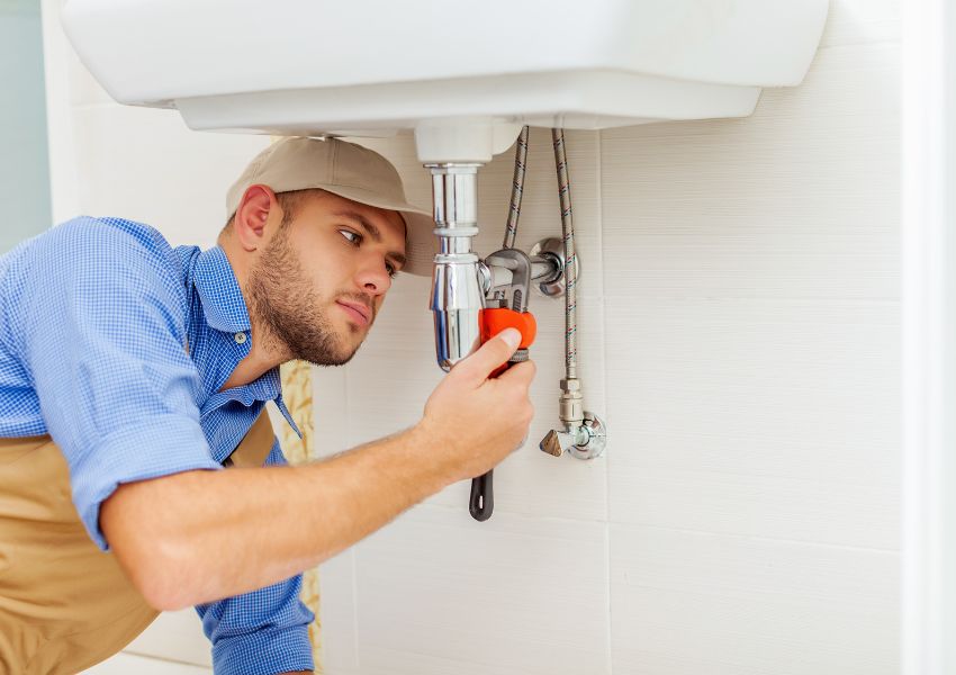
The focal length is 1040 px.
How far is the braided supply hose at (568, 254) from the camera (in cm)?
110.9
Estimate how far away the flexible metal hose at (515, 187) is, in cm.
110.5
